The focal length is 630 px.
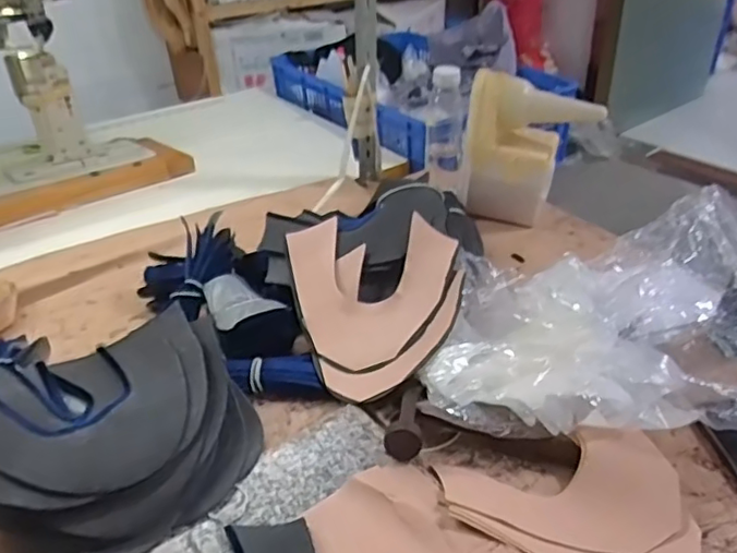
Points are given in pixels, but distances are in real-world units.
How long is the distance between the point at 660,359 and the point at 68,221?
0.819 meters

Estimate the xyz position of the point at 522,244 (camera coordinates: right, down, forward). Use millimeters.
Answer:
(223, -45, 894)

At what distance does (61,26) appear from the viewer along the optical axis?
2115mm

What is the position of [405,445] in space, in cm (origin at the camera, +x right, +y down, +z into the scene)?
(3.3, 14.8, 54.9)

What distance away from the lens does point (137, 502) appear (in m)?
0.509

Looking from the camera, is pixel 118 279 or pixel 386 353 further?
pixel 118 279

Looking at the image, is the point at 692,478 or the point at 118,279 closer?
the point at 692,478

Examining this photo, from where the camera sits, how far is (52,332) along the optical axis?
29.69 inches

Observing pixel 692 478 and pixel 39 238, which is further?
pixel 39 238

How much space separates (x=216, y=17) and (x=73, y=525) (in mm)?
1961

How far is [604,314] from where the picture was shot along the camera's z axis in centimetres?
63.8

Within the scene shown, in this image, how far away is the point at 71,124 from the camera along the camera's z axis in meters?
1.043

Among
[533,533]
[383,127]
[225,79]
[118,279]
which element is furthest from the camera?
[225,79]

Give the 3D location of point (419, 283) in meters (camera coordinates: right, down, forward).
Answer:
(0.058, 0.008, 0.709)

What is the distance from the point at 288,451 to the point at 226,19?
1.925m

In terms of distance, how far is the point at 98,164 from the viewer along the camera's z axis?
104.1 cm

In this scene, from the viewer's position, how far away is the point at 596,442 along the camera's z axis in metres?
0.549

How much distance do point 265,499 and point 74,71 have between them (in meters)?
2.087

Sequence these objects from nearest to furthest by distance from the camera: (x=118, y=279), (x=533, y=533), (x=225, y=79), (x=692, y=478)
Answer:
(x=533, y=533), (x=692, y=478), (x=118, y=279), (x=225, y=79)

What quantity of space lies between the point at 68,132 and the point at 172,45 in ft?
4.335

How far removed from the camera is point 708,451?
0.575 m

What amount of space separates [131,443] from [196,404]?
0.061 meters

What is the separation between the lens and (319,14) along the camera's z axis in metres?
2.244
